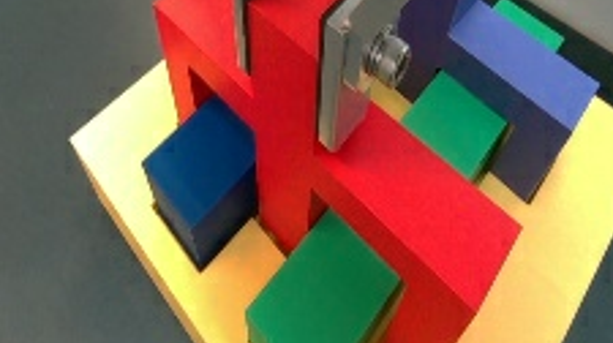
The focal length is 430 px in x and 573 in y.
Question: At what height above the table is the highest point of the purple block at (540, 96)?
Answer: about 9.6 cm

